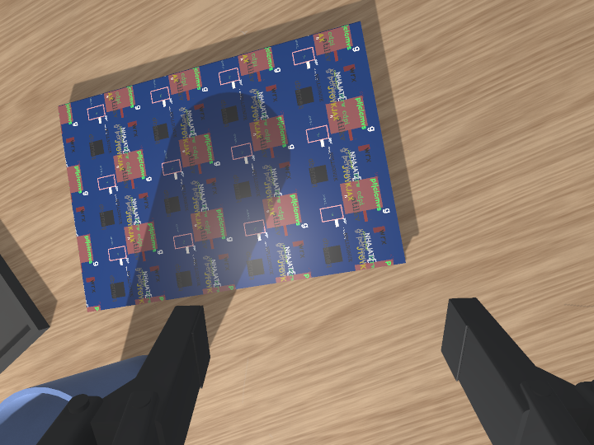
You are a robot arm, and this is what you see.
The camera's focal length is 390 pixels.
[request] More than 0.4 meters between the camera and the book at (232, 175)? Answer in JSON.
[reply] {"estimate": false}
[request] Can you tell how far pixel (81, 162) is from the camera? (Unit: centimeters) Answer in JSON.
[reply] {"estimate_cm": 29.8}
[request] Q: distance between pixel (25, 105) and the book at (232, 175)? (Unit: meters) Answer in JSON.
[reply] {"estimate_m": 0.193}
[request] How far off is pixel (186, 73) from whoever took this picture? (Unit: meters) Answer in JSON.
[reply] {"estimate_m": 0.282}
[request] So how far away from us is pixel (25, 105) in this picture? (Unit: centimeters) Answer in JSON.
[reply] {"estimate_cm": 32.1}
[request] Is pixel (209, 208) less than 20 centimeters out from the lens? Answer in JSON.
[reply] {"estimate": false}
